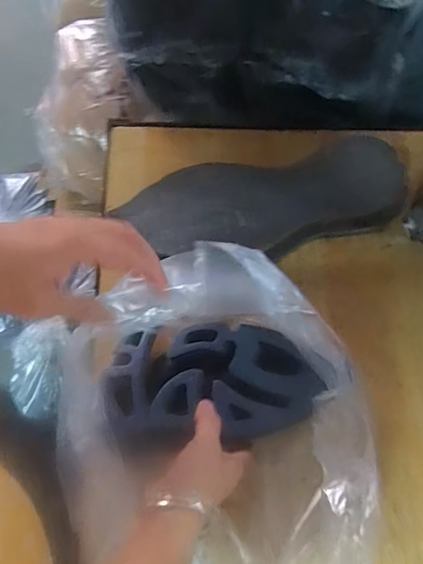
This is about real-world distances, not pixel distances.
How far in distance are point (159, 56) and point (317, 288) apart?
12.93 inches

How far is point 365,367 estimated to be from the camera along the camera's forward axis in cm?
49.4

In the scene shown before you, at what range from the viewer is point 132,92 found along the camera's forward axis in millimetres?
657

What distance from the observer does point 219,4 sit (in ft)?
1.532

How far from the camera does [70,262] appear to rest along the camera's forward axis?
10.66 inches

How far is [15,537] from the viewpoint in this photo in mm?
325

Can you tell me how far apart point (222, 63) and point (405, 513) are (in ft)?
1.745

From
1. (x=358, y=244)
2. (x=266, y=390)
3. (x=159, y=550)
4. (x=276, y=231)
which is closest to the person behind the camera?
(x=159, y=550)

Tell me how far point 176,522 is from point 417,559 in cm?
28.2

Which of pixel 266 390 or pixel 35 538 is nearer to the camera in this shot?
pixel 35 538

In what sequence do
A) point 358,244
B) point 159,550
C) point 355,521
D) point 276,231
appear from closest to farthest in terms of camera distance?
point 159,550 < point 355,521 < point 276,231 < point 358,244

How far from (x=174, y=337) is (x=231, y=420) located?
9.9cm

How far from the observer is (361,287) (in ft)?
1.681

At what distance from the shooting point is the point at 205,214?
47.2 centimetres

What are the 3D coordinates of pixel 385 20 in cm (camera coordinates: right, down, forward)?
(17.9, -27.0, 46.6)

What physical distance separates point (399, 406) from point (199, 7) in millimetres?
468

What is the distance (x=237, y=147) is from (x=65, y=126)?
0.940 ft

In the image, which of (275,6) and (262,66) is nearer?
(275,6)

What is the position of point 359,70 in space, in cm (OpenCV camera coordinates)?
(17.3, -24.7, 52.8)

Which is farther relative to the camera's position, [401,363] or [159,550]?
[401,363]

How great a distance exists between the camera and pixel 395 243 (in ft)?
1.713

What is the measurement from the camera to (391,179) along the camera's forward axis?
487 millimetres

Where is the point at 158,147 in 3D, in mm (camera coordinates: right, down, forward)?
(-66, -168, 563)
